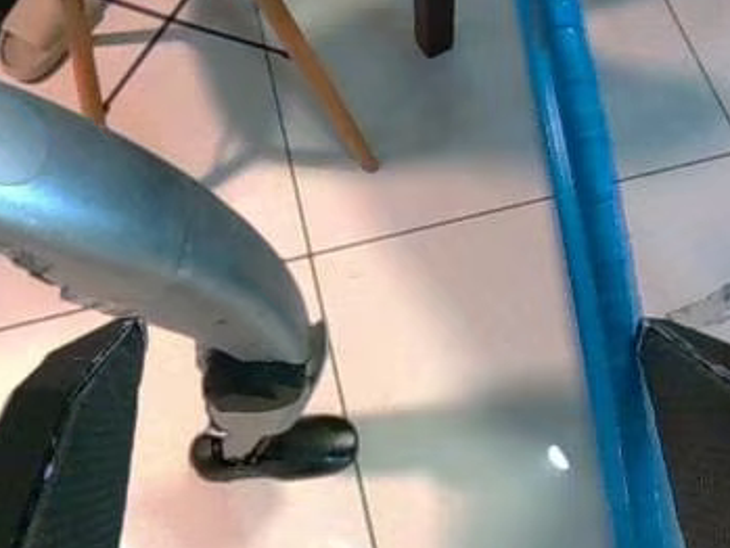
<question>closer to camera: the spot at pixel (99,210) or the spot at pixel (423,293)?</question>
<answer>The spot at pixel (99,210)</answer>
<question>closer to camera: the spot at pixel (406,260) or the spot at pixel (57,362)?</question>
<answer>The spot at pixel (57,362)</answer>
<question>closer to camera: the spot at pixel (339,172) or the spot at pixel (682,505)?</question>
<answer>The spot at pixel (682,505)</answer>
